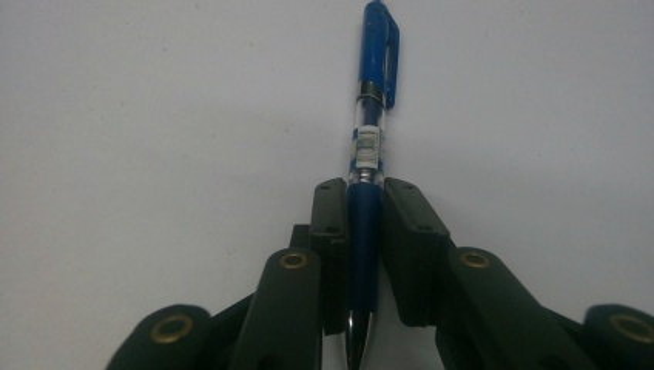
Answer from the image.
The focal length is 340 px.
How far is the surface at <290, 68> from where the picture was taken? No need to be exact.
14 centimeters
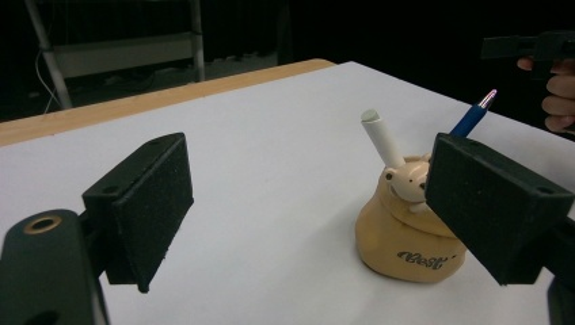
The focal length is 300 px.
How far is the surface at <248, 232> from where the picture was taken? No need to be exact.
26 centimeters
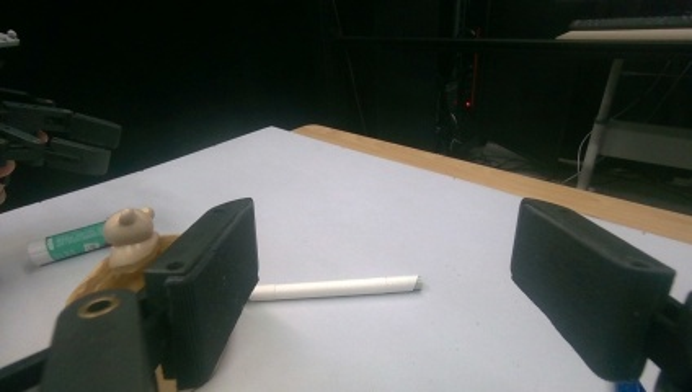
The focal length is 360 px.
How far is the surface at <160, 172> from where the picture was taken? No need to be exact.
54 centimeters
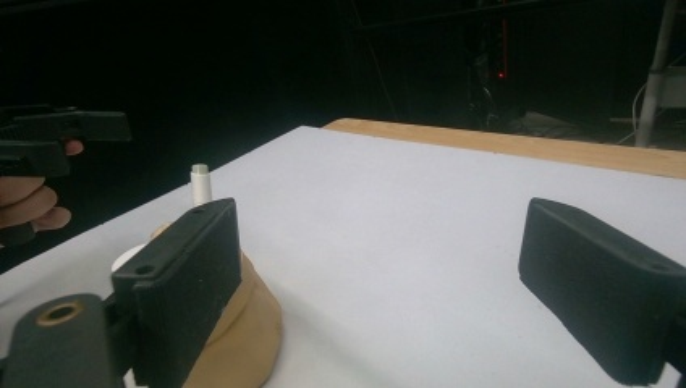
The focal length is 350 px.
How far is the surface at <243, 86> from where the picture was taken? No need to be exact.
122 centimeters
